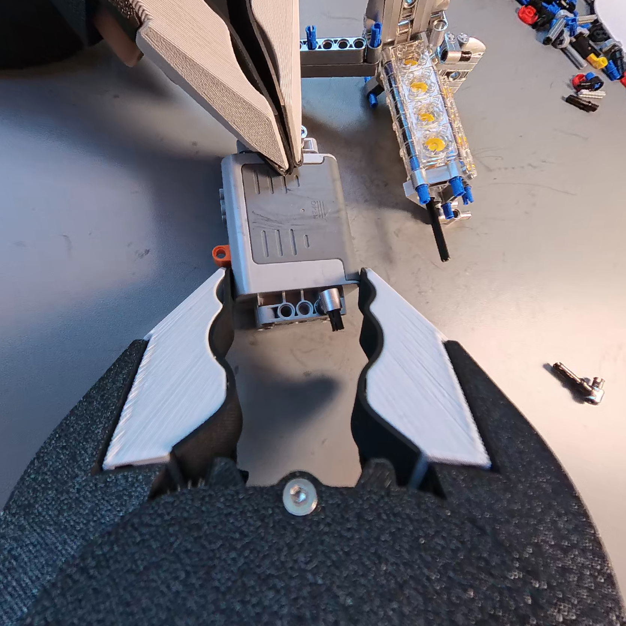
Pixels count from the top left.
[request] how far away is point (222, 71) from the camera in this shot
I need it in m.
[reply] Somewhere near 0.097 metres.
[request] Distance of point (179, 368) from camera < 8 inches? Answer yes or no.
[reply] yes
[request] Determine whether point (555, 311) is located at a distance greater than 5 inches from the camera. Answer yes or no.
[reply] yes
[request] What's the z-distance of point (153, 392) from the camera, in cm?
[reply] Point (153, 392) sits about 7.4 centimetres away.
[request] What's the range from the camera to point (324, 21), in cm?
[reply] The depth is 19.7 centimetres.
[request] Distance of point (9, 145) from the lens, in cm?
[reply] Roughly 13.6 centimetres.
